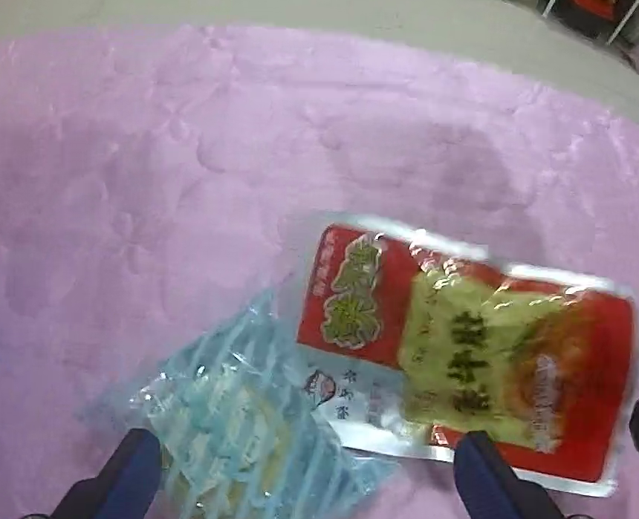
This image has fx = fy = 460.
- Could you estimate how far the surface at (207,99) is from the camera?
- About 213 millimeters
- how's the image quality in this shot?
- It's a bit soft and blurry, with shiny glare on the packaging.
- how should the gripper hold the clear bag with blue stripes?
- gently, by an edge
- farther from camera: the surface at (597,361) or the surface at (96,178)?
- The surface at (96,178)
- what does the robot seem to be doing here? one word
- grasping
